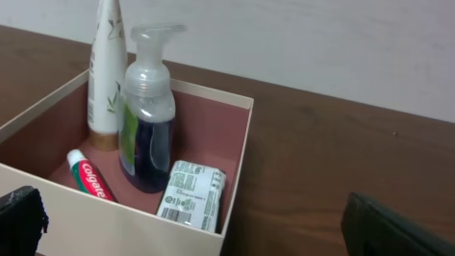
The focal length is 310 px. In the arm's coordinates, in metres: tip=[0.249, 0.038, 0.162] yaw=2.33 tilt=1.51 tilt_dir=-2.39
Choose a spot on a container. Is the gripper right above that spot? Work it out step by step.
Container: pixel (105, 228)
Going straight down, the gripper lands: below the picture
Error right in the picture ~ -0.046 m
Error up in the picture ~ 0.070 m
Picture right, in the arm's axes = (cos(yaw), sin(yaw)) = (cos(2.33), sin(2.33)) = (-0.688, 0.725)
Picture up, in the arm's axes = (-sin(yaw), cos(yaw)) = (-0.725, -0.688)
Move = error right * picture right + error up * picture up = -0.046 * (-0.688, 0.725) + 0.070 * (-0.725, -0.688) = (-0.019, -0.082) m
Target = tip + move = (0.249, 0.038) + (-0.019, -0.082) = (0.230, -0.044) m
Distance to move = sqrt((-0.019)**2 + (-0.082)**2) = 0.084 m
Lined up (within 0.02 m)? 0.084 >= 0.02, so no
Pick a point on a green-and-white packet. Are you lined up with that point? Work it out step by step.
Green-and-white packet: pixel (191, 191)
Going straight down, the gripper lands: below the picture
Error right in the picture ~ 0.013 m
Error up in the picture ~ 0.149 m
Picture right, in the arm's axes = (cos(yaw), sin(yaw)) = (cos(2.33), sin(2.33)) = (-0.688, 0.725)
Picture up, in the arm's axes = (-sin(yaw), cos(yaw)) = (-0.725, -0.688)
Move = error right * picture right + error up * picture up = 0.013 * (-0.688, 0.725) + 0.149 * (-0.725, -0.688) = (-0.117, -0.093) m
Target = tip + move = (0.249, 0.038) + (-0.117, -0.093) = (0.132, -0.055) m
Distance to move = sqrt((-0.117)**2 + (-0.093)**2) = 0.149 m
Lined up (within 0.02 m)? 0.149 >= 0.02, so no
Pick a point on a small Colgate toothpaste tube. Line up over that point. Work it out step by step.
Small Colgate toothpaste tube: pixel (91, 182)
Going straight down, the gripper lands: below the picture
Error right in the picture ~ -0.080 m
Error up in the picture ~ 0.153 m
Picture right, in the arm's axes = (cos(yaw), sin(yaw)) = (cos(2.33), sin(2.33)) = (-0.688, 0.725)
Picture up, in the arm's axes = (-sin(yaw), cos(yaw)) = (-0.725, -0.688)
Move = error right * picture right + error up * picture up = -0.080 * (-0.688, 0.725) + 0.153 * (-0.725, -0.688) = (-0.056, -0.163) m
Target = tip + move = (0.249, 0.038) + (-0.056, -0.163) = (0.193, -0.125) m
Distance to move = sqrt((-0.056)**2 + (-0.163)**2) = 0.172 m
Lined up before moving (within 0.02 m)? 0.172 >= 0.02, so no
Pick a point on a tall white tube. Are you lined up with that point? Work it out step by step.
Tall white tube: pixel (105, 55)
Going straight down, the gripper lands: below the picture
Error right in the picture ~ -0.079 m
Error up in the picture ~ 0.219 m
Picture right, in the arm's axes = (cos(yaw), sin(yaw)) = (cos(2.33), sin(2.33)) = (-0.688, 0.725)
Picture up, in the arm's axes = (-sin(yaw), cos(yaw)) = (-0.725, -0.688)
Move = error right * picture right + error up * picture up = -0.079 * (-0.688, 0.725) + 0.219 * (-0.725, -0.688) = (-0.104, -0.208) m
Target = tip + move = (0.249, 0.038) + (-0.104, -0.208) = (0.145, -0.170) m
Distance to move = sqrt((-0.104)**2 + (-0.208)**2) = 0.233 m
Lined up (within 0.02 m)? 0.233 >= 0.02, so no
